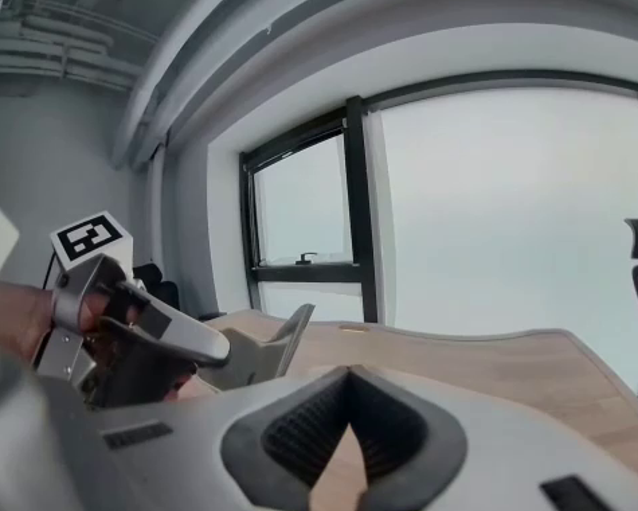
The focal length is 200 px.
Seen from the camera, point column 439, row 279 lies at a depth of 83.1 centimetres.
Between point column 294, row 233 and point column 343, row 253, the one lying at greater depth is point column 294, row 233.
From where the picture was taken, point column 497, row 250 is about 67.3 centimetres away.
